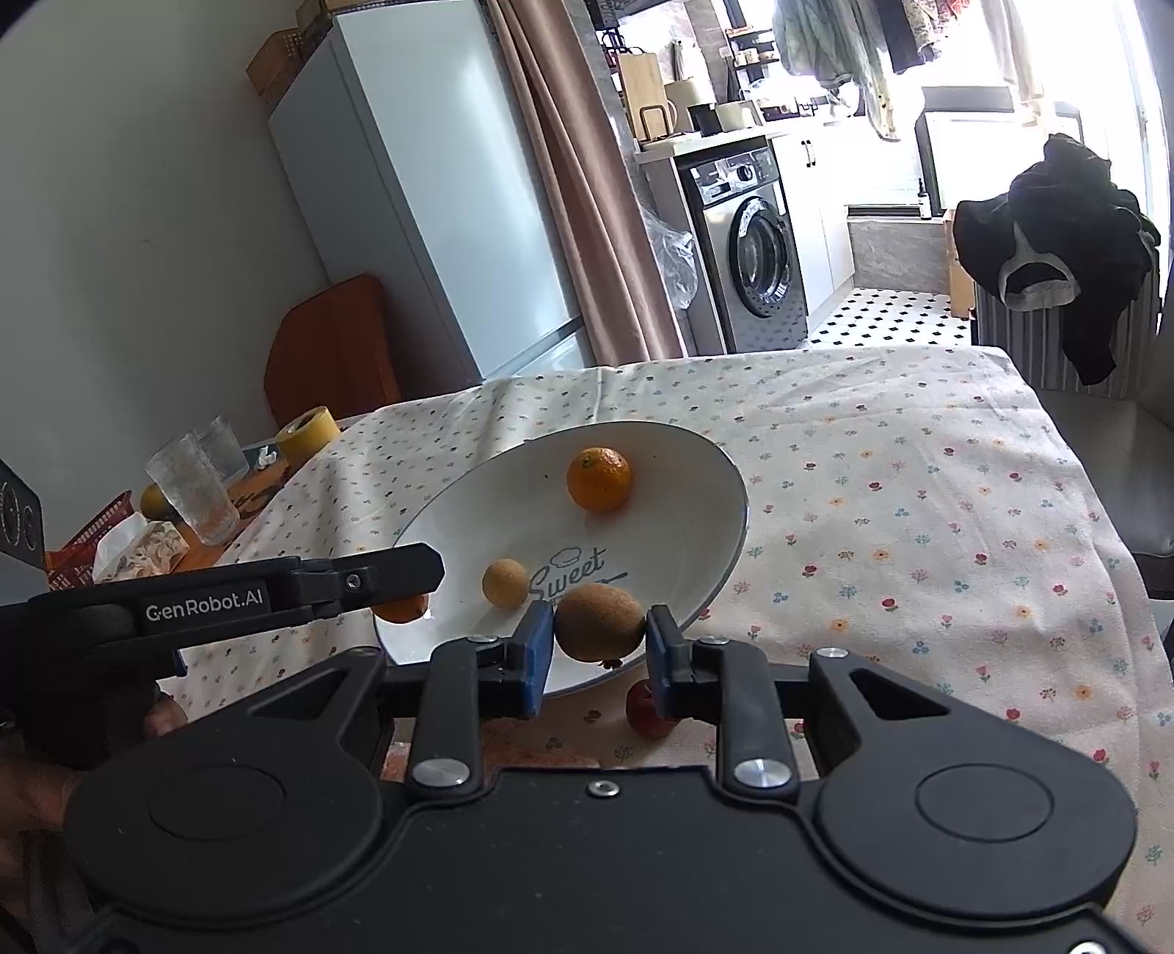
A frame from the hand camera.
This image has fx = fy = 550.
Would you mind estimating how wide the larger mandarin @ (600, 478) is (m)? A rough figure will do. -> roughly 0.04 m
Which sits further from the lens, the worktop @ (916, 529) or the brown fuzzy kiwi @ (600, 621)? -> The farther one is the worktop.
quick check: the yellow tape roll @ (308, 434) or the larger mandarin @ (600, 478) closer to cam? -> Closer: the larger mandarin
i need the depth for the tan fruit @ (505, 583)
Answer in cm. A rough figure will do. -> 28 cm or so.
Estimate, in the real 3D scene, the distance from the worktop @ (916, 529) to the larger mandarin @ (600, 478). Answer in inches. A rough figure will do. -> Straight line: 7 in.
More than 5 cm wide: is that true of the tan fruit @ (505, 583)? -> No.
